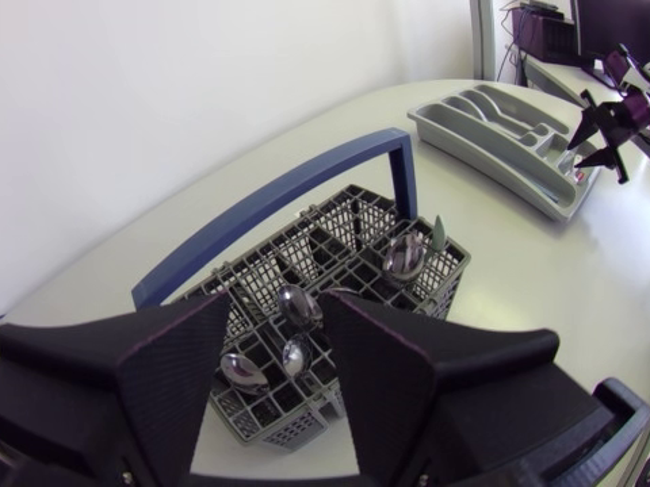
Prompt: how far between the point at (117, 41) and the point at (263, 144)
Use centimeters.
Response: 39.5 centimetres

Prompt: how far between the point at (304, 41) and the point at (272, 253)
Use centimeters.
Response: 58.7 centimetres

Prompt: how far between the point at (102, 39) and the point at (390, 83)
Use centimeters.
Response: 80.0 centimetres

